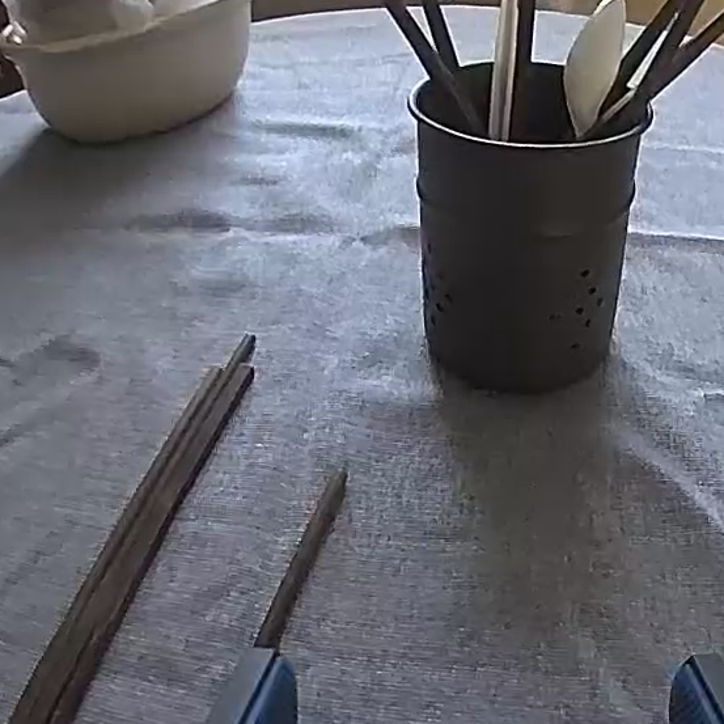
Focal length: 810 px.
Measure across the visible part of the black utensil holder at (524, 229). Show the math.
Physical span ≈ 7.0 cm
Edges: (421, 234), (628, 222)
Apparent span = √((628 - 421)² + (234 - 222)²) = 207 px
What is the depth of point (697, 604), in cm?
23.6
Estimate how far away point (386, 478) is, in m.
0.269
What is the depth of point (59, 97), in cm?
42.2
